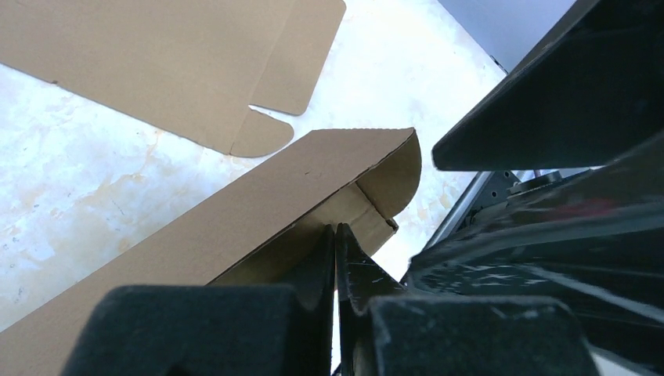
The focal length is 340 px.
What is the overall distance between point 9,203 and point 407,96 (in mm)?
405

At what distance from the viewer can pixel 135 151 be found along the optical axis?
0.990 ft

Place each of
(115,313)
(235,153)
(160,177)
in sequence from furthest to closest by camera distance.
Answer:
(235,153) > (160,177) > (115,313)

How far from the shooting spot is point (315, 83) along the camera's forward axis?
0.38 metres

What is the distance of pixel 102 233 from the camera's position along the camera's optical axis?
27.6 centimetres

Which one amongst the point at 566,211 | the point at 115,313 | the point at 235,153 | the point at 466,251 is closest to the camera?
the point at 115,313

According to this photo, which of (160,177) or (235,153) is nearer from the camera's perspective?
(160,177)

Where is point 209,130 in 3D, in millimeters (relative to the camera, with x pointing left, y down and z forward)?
(125, -56, 329)

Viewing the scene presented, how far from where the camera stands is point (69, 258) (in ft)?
0.86

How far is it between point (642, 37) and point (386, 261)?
293 mm

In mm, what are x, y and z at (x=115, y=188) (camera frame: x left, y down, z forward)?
(191, 0, 288)

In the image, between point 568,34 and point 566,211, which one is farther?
point 568,34

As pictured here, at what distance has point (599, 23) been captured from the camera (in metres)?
0.09

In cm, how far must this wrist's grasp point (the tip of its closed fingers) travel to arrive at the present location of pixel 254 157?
21.2

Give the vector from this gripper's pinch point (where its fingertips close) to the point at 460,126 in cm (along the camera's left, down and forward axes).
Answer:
(-4.7, -4.3, -2.0)

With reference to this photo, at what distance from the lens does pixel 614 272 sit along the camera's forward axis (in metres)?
0.07

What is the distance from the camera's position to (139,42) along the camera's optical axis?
327 mm

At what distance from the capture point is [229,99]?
345 mm

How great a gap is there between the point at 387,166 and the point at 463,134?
32mm

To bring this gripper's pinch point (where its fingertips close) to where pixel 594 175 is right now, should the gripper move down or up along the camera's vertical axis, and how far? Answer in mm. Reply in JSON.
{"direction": "up", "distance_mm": 22}

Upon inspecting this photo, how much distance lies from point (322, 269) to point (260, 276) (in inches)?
0.80

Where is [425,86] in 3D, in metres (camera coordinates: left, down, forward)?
(-0.116, -0.134, 0.447)

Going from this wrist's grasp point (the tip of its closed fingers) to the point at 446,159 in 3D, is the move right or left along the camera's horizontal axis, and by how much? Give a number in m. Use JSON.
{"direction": "right", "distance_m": 0.045}

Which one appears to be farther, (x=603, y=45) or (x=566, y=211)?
(x=603, y=45)

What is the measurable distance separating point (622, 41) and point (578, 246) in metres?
0.07

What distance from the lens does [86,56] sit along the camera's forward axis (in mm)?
308

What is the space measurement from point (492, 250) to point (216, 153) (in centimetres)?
29.5
